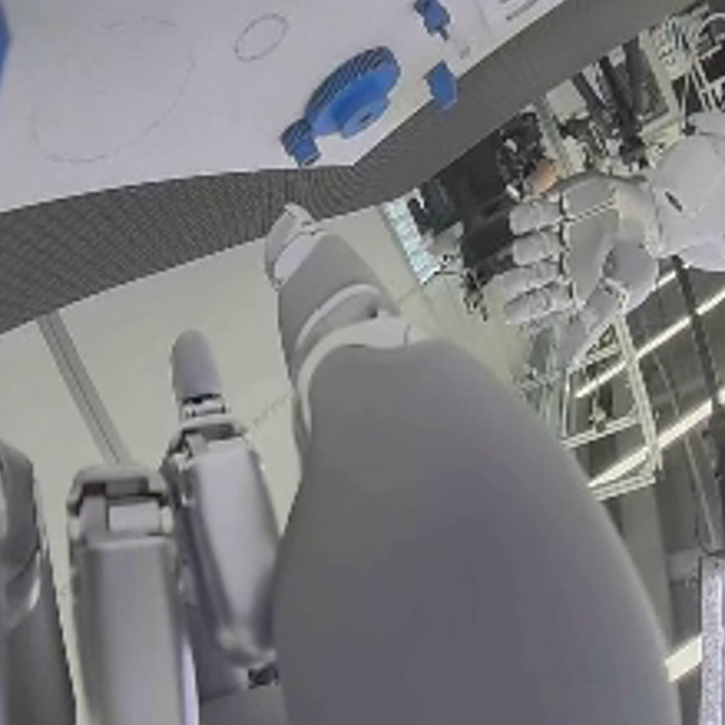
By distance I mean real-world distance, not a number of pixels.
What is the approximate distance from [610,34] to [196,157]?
55.2 cm

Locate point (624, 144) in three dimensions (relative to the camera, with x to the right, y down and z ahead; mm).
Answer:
(514, -350, 771)

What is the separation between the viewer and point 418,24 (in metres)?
0.24

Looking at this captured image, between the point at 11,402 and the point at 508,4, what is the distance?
913 mm

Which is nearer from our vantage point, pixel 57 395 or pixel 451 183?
pixel 57 395

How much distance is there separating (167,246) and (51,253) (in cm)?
13.2

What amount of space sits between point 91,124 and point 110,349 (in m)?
0.86

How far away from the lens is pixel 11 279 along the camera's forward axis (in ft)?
0.64

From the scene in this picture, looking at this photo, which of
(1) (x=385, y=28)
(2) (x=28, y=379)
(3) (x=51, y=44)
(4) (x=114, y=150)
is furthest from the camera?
(2) (x=28, y=379)

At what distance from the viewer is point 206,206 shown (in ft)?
1.05

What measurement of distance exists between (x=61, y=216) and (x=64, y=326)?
0.77 m

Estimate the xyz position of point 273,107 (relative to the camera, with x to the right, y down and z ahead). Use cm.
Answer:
(-4.8, -11.5, 23.5)

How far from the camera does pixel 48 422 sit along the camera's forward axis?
0.74m

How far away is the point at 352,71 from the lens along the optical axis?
0.768 ft

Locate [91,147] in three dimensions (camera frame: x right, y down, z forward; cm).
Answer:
(-10.9, -7.3, 15.5)

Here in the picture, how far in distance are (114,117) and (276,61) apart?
79mm

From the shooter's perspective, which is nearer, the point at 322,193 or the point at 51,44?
the point at 51,44

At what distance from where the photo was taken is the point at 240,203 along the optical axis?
1.177ft

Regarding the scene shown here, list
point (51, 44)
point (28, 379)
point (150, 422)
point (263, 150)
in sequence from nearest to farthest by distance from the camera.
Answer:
point (51, 44), point (263, 150), point (28, 379), point (150, 422)

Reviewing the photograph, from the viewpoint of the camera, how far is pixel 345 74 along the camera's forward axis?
234 millimetres

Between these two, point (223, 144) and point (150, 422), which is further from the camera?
point (150, 422)

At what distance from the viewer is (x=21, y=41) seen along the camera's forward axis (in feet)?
0.29

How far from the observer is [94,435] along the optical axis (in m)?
0.81
